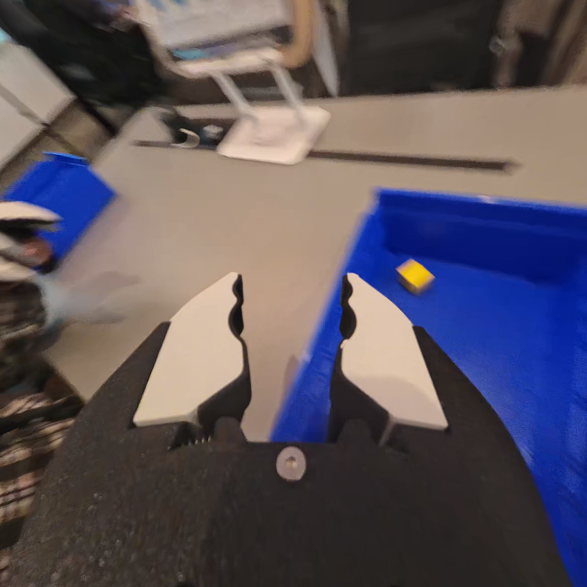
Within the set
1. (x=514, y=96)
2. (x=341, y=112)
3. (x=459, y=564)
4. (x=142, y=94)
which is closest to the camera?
(x=459, y=564)

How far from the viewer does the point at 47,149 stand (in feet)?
10.975

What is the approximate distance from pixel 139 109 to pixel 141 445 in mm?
3276

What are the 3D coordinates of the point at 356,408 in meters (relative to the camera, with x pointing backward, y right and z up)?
(-0.069, 0.018, -0.032)

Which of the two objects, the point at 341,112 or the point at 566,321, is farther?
the point at 341,112

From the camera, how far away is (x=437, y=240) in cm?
29.8

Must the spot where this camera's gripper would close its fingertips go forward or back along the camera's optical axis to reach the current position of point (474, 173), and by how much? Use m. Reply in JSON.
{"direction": "forward", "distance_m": 0.223}

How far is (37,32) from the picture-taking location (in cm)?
144.1

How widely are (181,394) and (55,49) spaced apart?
2.826m

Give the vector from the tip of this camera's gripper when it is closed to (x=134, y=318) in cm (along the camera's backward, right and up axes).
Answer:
(-31.1, -29.3, -5.5)

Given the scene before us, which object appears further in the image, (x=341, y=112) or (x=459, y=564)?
(x=341, y=112)

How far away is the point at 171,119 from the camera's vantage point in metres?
0.647

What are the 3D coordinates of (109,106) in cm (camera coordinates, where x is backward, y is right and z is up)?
(-216.0, -161.3, 164.0)

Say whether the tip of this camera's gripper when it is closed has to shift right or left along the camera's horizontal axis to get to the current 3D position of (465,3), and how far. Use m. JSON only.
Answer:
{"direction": "right", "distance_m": 0.547}

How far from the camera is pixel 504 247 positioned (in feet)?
0.868

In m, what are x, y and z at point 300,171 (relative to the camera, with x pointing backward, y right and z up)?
(-0.485, 0.014, 0.241)

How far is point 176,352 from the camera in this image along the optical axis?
78 millimetres

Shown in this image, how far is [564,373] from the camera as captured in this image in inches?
8.56

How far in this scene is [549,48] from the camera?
1214 mm

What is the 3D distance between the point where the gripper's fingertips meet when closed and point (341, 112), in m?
0.544

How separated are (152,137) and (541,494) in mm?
1057

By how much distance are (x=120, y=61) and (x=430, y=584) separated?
9.925 feet

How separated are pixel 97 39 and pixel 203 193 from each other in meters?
2.372

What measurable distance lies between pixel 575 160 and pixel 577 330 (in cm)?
26.8

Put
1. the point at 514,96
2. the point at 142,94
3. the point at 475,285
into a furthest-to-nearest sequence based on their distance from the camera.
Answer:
the point at 142,94
the point at 514,96
the point at 475,285

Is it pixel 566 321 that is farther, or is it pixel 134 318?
pixel 134 318

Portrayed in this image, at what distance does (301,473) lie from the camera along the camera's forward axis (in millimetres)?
49
